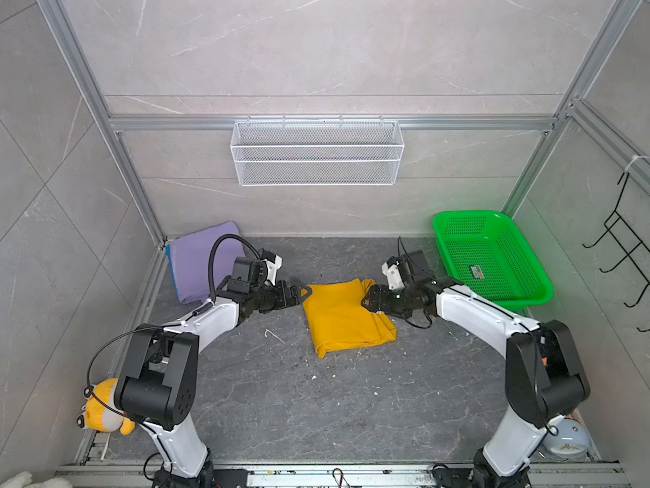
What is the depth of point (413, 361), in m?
0.943
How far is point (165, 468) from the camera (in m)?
0.623
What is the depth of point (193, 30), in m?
0.782
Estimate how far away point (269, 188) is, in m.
1.112
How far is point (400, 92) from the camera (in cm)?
88.5
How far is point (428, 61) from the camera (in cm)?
83.2
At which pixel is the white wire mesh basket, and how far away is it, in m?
(260, 157), 0.900 m
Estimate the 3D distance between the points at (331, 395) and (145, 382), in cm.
51.0
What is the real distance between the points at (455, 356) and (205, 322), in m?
0.693
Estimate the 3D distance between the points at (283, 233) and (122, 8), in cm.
72.4
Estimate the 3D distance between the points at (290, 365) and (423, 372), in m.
0.350
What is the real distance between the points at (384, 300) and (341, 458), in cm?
37.2
